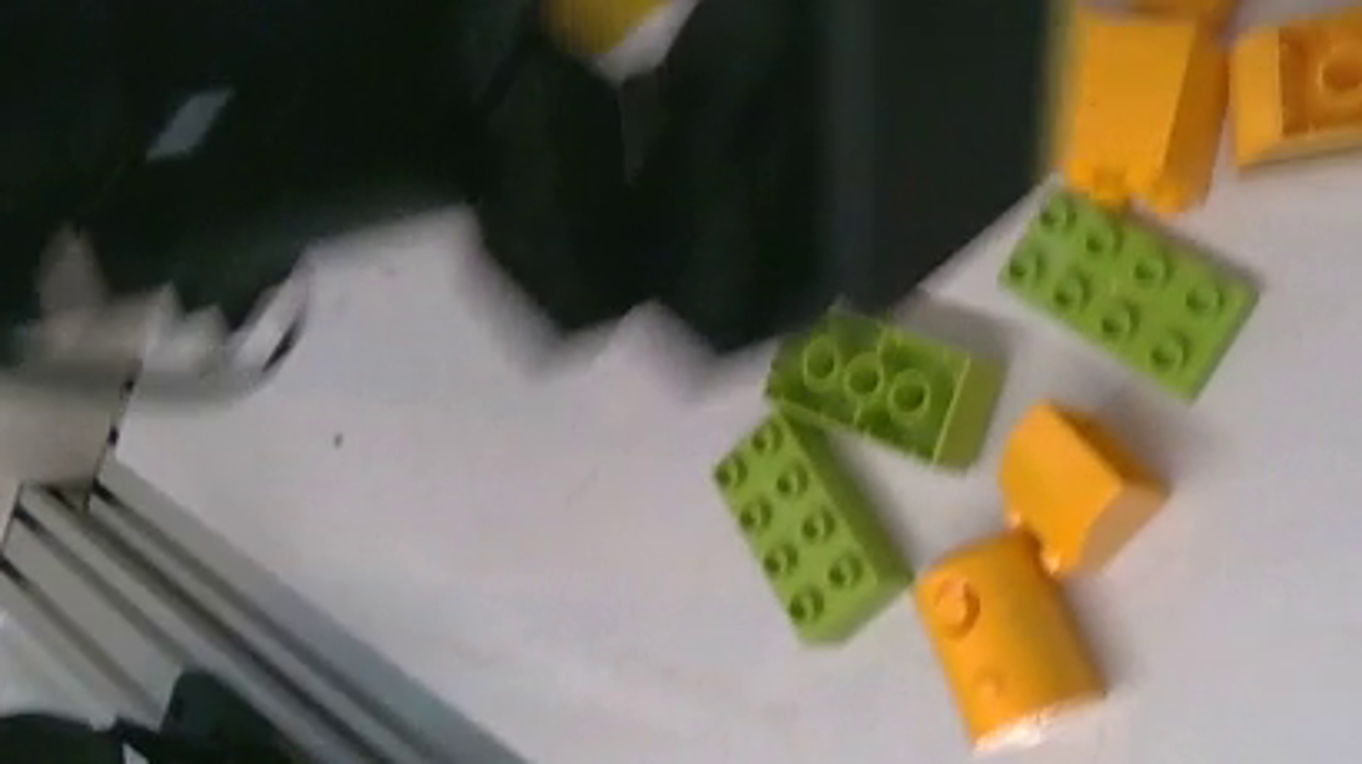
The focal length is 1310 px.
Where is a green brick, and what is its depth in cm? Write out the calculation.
Location: (842, 526)
Edge pixels: (754, 429), (866, 621)
Span in the image = sqrt((866 - 754)^2 + (621 - 429)^2) = 222 px
Real span ≈ 6.6 cm
Depth = focal length * real span / span in the image = 1310 * 6.6 / 222 = 38.9 cm
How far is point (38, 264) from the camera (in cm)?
16.4
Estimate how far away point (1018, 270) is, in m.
0.356
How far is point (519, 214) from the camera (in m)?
0.178
